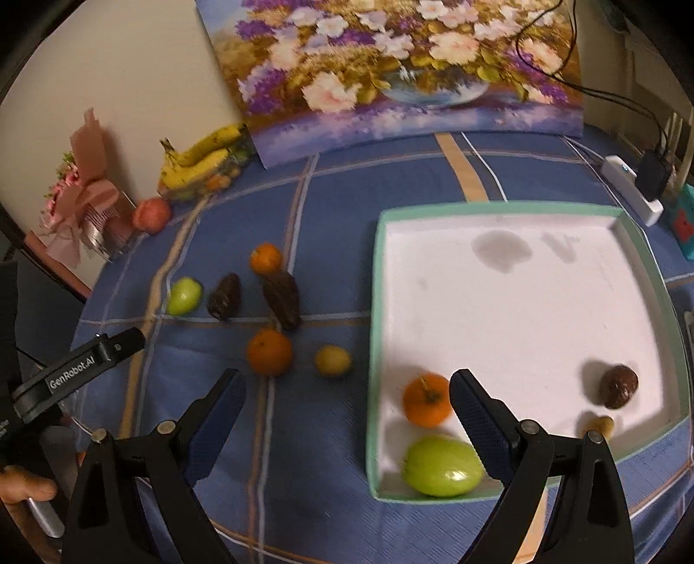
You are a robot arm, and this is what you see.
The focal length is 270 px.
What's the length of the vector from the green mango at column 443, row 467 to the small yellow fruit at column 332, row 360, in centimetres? 10.8 cm
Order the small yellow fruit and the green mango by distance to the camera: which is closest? The green mango
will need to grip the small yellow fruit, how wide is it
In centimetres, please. 2.9 cm
